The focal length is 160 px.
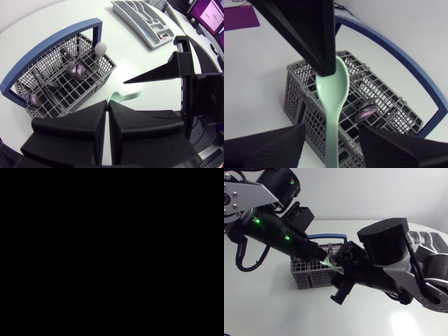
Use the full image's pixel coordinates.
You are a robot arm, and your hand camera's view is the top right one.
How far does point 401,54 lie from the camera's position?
6.98 inches

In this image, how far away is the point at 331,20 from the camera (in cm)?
8.5

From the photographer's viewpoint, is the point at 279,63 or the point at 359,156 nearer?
the point at 359,156

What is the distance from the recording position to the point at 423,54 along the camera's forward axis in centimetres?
65.0

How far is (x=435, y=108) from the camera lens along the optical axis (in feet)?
1.706

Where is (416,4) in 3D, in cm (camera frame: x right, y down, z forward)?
(36.8, -36.3, 60.3)

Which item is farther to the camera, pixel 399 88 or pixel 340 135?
pixel 399 88

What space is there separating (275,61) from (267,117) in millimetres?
185

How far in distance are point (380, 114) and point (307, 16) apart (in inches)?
7.45

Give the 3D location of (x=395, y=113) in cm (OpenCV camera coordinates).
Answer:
(9.9, 4.8, 24.9)

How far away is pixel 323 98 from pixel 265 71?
0.325m

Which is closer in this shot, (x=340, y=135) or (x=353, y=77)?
(x=340, y=135)

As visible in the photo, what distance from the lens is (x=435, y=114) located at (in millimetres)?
164

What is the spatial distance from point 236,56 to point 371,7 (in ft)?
2.372

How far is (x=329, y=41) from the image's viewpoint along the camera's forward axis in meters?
0.094

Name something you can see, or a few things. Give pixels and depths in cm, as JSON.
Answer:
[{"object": "pale green spoon", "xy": [330, 94], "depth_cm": 11.2}]

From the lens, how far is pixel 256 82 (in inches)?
13.79

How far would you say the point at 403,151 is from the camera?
0.050 meters
